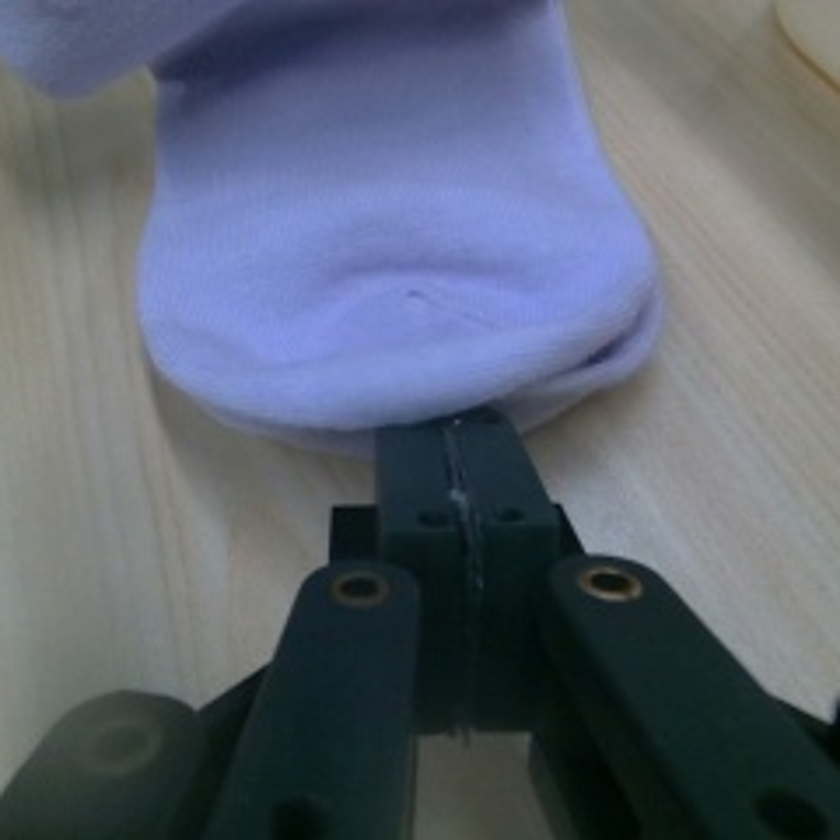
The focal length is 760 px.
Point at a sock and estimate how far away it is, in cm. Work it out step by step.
Position in the image: (400, 257)
Edges: (148, 224), (642, 224)
Span in pixels = 642 − 148 = 494 px
True span ≈ 7.4 cm
Depth = focal length × true span / span in pixels = 760 × 7.4 / 494 = 11.4 cm
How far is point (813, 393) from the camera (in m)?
0.116
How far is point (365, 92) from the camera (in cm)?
13.3
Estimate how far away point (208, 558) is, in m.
0.115
